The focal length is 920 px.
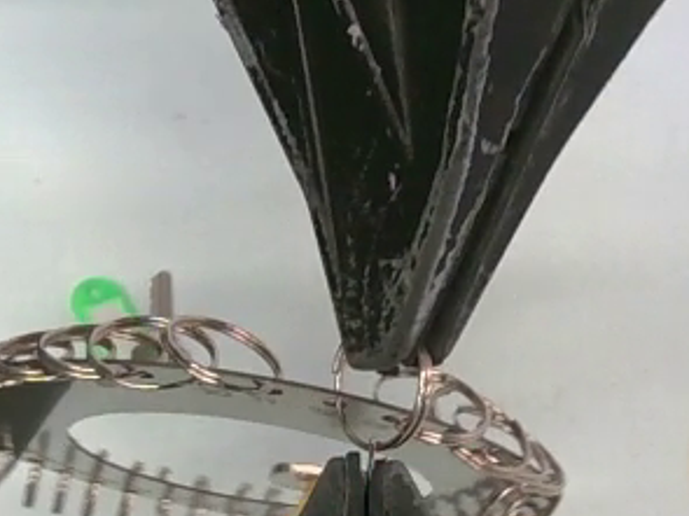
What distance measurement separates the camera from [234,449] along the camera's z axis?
0.371 m

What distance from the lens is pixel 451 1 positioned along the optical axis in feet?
0.388

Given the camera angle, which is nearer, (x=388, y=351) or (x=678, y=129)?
(x=388, y=351)

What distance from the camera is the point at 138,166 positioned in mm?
407

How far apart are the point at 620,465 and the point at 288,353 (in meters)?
0.170

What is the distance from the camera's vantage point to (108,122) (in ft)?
1.347

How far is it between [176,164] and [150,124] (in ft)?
0.070

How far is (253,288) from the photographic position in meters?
0.402

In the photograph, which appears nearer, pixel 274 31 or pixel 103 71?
pixel 274 31

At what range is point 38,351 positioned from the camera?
16.0cm

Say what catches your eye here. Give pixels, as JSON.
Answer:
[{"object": "keyring", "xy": [61, 379]}]

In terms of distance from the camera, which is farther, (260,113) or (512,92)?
(260,113)

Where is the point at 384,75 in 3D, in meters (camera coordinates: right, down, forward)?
(0.006, -0.025, 0.129)

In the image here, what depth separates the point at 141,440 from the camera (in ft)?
1.185

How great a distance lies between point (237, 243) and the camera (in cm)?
40.7

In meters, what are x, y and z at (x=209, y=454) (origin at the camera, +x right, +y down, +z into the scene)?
(-0.055, 0.080, 0.368)

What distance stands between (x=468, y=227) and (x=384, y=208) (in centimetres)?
1.3

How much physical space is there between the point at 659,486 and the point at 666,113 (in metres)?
0.212
